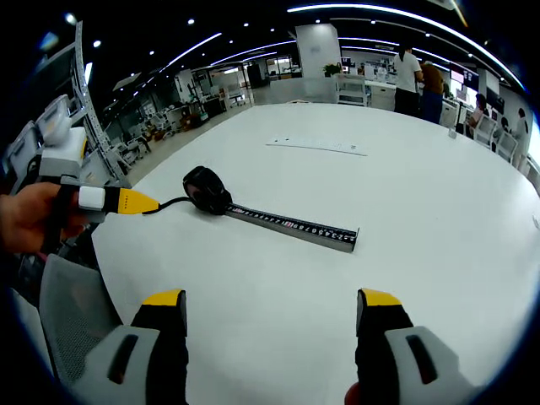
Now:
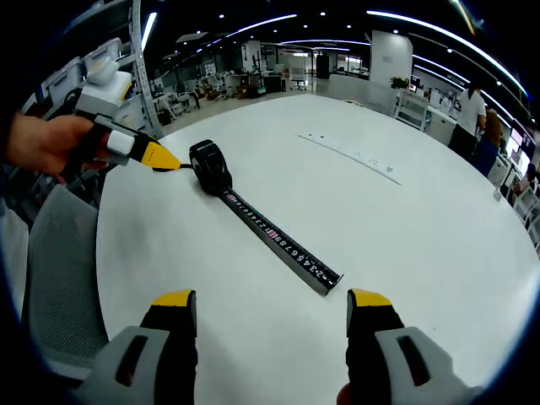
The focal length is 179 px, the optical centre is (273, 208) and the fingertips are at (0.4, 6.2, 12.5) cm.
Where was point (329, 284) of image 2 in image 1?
[351, 240]
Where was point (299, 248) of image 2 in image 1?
[316, 225]
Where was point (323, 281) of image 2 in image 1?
[346, 240]
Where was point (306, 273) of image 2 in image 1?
[330, 241]
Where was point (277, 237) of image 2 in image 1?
[294, 225]
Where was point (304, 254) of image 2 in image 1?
[321, 228]
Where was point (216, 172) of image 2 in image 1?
[217, 193]
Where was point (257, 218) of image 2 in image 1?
[270, 218]
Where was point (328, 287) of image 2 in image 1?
[352, 242]
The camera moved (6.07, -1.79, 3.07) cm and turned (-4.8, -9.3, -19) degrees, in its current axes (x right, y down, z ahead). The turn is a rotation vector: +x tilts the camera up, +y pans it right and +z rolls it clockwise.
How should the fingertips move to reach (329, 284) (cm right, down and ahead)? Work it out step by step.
Match in image 1: (351, 240)
Lens distortion: small
Corrected for the turn = (351, 240) rotated by (4.8, 9.3, 19) degrees = (372, 257)
Parallax in x = 372 − 329 = 43 px
Pixels from centre = 372 − 273 = 99 px
Depth = (focal length × move right − pixels from centre × move ahead) / parallax = (179 × 6.07 − 99 × 3.07) / 43 = (1086.53 − 303.93) / 43 = 782.6 / 43 = 18.2 cm
Right of the camera ≈ 6.3 cm
Down from the camera ≈ 8.6 cm
Offset = (right, down, depth) − fingertips = (6.3, 8.6, 18.2) − (0.4, 6.2, 12.5) = (5.9, 2.4, 5.7) cm
Would the fingertips close on that exact spot? no
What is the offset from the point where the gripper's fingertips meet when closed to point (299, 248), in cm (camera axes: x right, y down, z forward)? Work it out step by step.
Match in image 1: (316, 225)
Lens distortion: small
Corrected for the turn = (316, 225) rotated by (4.8, 9.3, 19) degrees = (341, 229)
Parallax in x = 341 − 299 = 42 px
Pixels from centre = 341 − 273 = 68 px
Depth = (focal length × move right − pixels from centre × move ahead) / parallax = (179 × 6.07 − 68 × 3.07) / 42 = (1086.53 − 208.76) / 42 = 877.77 / 42 = 20.9 cm
Right of the camera ≈ 3.2 cm
Down from the camera ≈ 4.9 cm
Offset = (right, down, depth) − fingertips = (3.2, 4.9, 20.9) − (0.4, 6.2, 12.5) = (2.8, -1.3, 8.4) cm
Would the fingertips close on that exact spot? no
